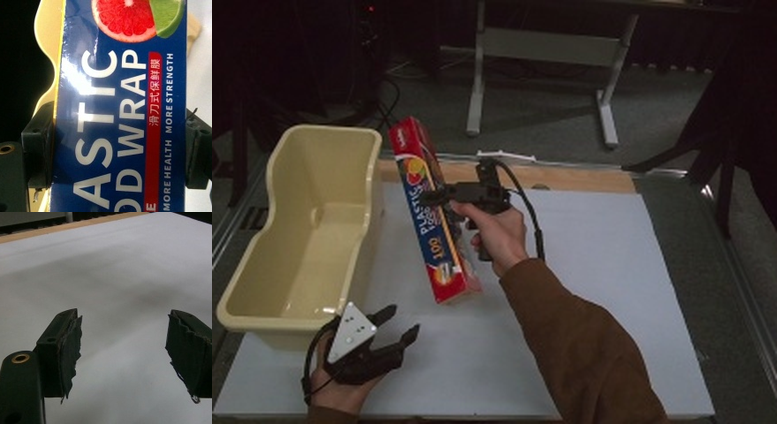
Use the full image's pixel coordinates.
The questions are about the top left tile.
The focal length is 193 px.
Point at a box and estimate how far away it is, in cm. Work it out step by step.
Pixel: (121, 106)
Edge pixels: (56, 105), (185, 106)
Apparent size = √((185 - 56)² + (106 - 105)²) = 129 px
True size ≈ 5.2 cm
Depth = focal length × true size / apparent size = 193 × 5.2 / 129 = 7.8 cm
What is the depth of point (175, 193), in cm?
7.3
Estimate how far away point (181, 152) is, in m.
0.07
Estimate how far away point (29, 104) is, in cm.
102.2
